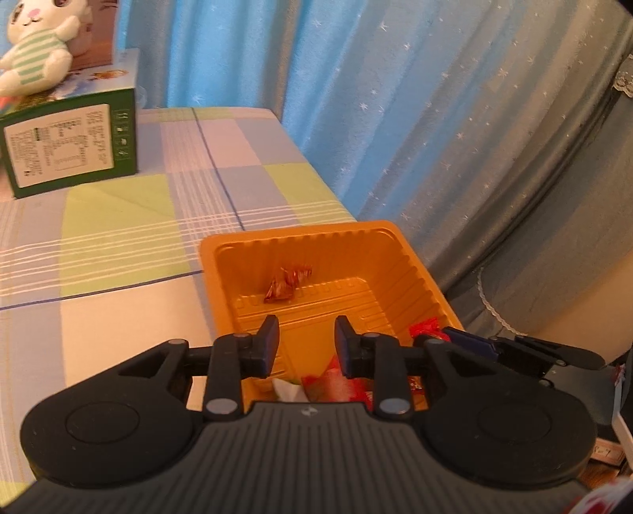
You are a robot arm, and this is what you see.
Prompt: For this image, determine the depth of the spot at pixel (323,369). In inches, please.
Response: 10.4 in

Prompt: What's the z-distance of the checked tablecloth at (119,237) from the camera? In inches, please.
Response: 11.2 in

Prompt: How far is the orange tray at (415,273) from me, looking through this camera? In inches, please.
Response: 11.7 in

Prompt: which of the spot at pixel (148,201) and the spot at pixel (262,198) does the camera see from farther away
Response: the spot at pixel (262,198)

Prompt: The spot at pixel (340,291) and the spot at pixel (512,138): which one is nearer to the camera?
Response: the spot at pixel (340,291)

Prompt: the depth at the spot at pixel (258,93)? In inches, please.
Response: 23.6 in

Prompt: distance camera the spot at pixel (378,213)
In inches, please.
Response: 41.6 in

